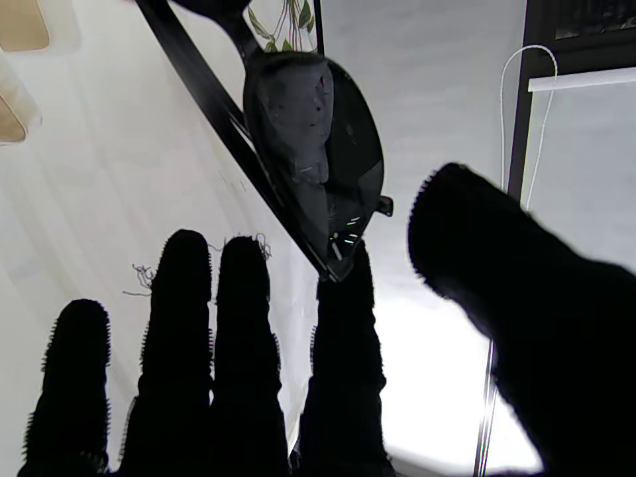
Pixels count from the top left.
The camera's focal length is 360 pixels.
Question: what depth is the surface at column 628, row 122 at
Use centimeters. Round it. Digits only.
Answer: 110

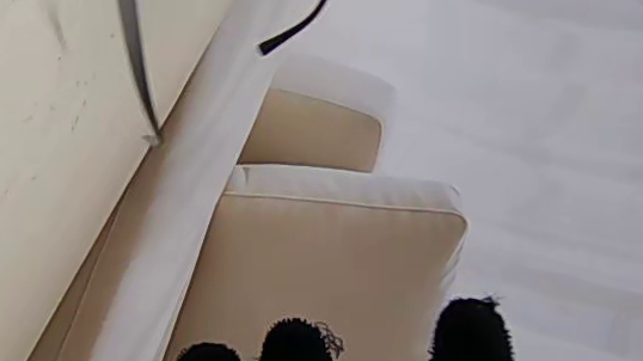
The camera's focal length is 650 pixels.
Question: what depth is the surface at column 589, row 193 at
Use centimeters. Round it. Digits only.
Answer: 62

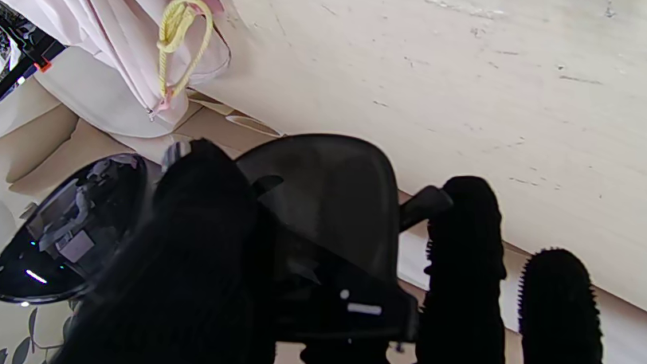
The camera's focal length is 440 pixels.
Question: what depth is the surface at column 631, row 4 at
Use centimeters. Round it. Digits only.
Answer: 16

